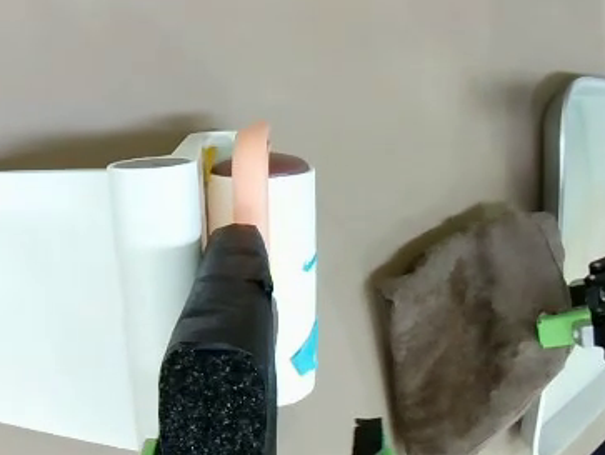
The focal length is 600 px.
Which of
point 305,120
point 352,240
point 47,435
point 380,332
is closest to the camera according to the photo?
point 47,435

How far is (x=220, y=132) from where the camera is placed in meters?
0.253

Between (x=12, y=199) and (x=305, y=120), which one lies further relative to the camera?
(x=305, y=120)

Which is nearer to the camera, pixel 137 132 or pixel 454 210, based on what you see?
pixel 137 132

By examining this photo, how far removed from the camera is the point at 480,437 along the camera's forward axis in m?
0.395

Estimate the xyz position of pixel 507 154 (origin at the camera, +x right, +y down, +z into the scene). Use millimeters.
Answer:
(154, -56, 437)

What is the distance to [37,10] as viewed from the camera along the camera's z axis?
0.702ft

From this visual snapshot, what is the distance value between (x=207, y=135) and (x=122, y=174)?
9.5 centimetres

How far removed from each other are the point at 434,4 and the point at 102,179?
26.6 cm

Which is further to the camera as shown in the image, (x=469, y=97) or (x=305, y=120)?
(x=469, y=97)

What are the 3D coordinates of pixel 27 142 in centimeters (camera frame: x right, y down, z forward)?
(-10.7, -3.5, 22.0)

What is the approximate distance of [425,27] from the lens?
359 mm

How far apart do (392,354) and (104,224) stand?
0.783ft

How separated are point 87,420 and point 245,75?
171mm

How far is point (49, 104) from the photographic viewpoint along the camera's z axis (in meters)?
0.224

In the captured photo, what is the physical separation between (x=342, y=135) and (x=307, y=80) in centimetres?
3.8

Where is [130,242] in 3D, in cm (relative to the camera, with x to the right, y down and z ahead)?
(-4.7, 0.4, 16.3)

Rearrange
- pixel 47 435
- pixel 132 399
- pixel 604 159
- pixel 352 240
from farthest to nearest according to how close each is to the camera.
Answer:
pixel 604 159 → pixel 352 240 → pixel 47 435 → pixel 132 399

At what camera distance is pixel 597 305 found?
0.374 m

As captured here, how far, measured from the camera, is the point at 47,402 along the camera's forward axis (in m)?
0.205

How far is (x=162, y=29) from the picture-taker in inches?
9.86

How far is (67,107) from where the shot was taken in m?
0.229

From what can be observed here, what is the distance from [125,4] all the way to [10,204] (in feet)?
0.337
